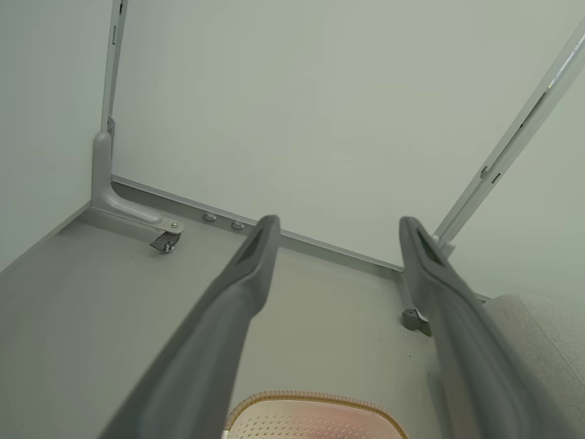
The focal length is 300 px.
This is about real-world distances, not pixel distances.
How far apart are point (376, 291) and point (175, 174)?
0.698 metres

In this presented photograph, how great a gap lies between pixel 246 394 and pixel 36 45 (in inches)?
25.62

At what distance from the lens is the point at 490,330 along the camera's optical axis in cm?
6.1

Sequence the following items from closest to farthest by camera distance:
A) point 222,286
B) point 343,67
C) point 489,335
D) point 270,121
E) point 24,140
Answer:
point 489,335, point 222,286, point 24,140, point 343,67, point 270,121

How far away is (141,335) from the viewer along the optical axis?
0.618m

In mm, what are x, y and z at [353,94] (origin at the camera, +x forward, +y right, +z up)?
(702, 149, 305)

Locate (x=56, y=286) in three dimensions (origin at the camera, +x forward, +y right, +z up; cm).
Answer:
(64.0, -46.5, -13.2)

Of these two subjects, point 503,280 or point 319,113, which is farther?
point 503,280

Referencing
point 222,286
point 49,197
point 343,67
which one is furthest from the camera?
point 343,67

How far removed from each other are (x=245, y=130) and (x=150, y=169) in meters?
0.283

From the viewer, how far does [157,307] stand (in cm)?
67.7

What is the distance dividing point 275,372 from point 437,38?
2.687ft

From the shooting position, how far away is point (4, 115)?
42.3 centimetres

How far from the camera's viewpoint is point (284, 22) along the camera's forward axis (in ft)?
2.065

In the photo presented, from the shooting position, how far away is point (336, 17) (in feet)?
2.024

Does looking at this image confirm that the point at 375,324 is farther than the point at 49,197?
Yes

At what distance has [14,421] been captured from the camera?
456 mm

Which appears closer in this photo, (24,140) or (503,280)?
(24,140)

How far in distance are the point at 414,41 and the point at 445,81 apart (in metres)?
0.124

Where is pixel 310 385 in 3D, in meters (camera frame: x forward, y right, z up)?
(0.643, 0.040, -0.352)

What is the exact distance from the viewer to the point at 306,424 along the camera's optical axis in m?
0.491

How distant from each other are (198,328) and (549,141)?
101.7cm

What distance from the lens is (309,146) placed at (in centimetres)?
77.8
